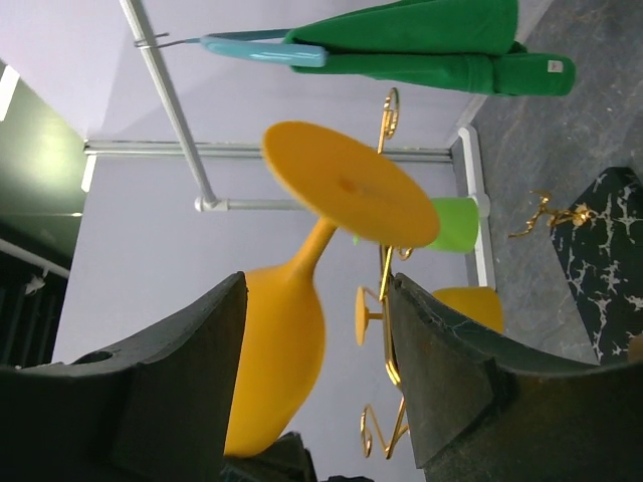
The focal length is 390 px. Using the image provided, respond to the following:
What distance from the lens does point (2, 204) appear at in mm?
1979

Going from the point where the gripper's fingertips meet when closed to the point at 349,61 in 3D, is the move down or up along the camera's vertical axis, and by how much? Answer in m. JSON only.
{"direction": "up", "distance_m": 0.180}

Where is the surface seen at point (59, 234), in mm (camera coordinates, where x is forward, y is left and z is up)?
(2196, 1478, 44)

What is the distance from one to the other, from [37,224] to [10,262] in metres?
0.254

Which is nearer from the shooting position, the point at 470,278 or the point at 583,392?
the point at 583,392

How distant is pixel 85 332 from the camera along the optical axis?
86.9 centimetres

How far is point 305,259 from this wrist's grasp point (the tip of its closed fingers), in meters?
0.029

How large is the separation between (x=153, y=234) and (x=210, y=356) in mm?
932

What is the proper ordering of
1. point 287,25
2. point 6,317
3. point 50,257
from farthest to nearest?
point 50,257 > point 6,317 > point 287,25

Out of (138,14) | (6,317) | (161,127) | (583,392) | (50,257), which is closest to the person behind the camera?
(583,392)

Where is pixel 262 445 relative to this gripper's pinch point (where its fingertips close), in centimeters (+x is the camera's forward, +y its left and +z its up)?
(6.9, 3.1, -9.7)

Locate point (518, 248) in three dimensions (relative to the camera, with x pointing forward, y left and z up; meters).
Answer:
(0.663, -0.336, -0.011)

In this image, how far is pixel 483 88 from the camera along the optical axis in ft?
1.273

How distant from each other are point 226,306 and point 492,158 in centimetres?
76.2

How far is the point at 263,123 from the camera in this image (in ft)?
3.014

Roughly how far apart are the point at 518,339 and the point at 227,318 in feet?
2.189

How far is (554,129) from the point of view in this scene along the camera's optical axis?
57.1cm

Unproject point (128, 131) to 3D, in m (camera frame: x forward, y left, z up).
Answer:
(0.951, 0.472, 0.272)

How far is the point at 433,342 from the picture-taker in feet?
0.299

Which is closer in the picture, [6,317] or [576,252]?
[576,252]

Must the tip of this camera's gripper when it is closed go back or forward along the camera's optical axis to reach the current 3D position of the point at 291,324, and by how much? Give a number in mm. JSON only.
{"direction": "forward", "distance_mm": 35}

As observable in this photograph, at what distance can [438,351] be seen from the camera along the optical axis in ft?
0.289

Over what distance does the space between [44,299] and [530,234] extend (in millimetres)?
2638

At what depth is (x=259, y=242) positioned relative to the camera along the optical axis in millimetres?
956

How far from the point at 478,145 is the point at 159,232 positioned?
759mm

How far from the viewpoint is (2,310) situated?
2.068 meters

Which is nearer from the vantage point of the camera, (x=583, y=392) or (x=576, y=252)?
(x=583, y=392)
